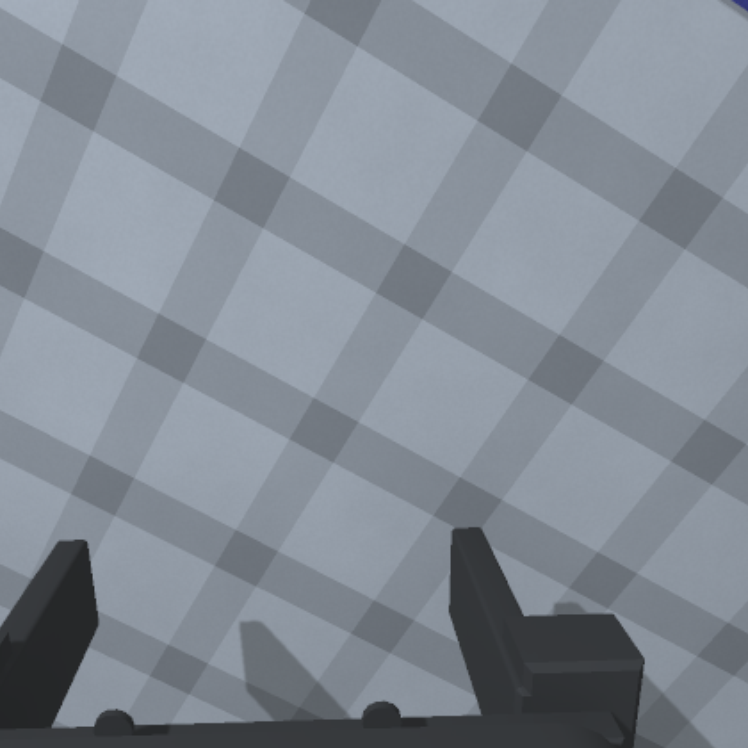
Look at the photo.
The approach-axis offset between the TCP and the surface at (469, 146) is 2.6 cm.
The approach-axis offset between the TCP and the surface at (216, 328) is 3.0 cm.
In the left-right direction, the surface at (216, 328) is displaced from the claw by 1.3 cm left.
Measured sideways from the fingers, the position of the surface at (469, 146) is 3.9 cm right.
